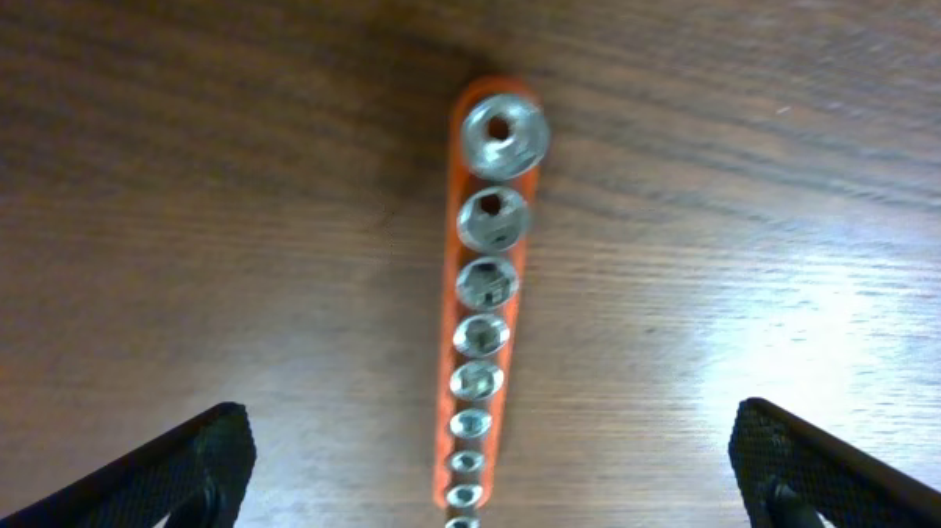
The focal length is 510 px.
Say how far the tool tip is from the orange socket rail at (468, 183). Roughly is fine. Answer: ~2 in.
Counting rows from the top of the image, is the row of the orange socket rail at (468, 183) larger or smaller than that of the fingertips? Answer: Smaller.
